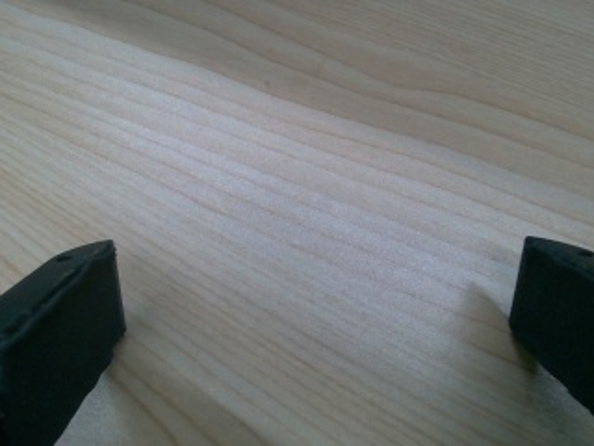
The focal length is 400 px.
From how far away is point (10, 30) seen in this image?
0.455 ft

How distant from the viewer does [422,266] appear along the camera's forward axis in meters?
0.105

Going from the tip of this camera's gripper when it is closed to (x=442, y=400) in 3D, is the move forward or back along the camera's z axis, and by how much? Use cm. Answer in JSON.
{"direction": "back", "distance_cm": 2.1}

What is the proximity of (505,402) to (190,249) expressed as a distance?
0.083 m

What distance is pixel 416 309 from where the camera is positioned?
10.0 cm

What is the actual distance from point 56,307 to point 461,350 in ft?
0.280

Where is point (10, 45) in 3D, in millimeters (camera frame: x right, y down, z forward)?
(-100, -62, 135)

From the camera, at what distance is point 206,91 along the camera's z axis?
0.422ft

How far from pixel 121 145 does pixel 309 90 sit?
61 mm

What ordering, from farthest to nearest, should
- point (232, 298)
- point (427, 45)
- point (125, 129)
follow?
1. point (427, 45)
2. point (125, 129)
3. point (232, 298)

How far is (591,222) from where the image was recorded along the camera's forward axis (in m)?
0.113

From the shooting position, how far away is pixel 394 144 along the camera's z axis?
122 millimetres

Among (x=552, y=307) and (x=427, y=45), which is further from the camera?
(x=427, y=45)

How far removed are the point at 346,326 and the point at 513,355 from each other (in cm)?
4.0

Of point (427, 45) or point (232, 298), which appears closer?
point (232, 298)

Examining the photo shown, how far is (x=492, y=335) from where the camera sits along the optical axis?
3.87 inches

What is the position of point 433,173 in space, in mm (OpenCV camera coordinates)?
(39, -14, 118)

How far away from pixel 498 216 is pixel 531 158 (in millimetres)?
24

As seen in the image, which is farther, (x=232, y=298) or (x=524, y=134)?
(x=524, y=134)

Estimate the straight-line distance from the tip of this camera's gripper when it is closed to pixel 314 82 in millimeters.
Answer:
56

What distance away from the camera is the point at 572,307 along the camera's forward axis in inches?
2.82

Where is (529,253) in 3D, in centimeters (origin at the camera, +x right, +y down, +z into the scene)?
(4.6, 0.6, 8.0)

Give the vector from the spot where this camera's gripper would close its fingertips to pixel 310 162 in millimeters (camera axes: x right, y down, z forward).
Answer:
(0, -24, 5)

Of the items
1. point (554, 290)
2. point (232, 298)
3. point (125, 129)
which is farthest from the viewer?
point (125, 129)

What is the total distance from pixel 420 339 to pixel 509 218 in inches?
1.71

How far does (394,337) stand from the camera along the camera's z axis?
0.097m

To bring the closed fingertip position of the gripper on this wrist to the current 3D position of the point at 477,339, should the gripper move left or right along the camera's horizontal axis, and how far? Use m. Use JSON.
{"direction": "right", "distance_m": 0.039}
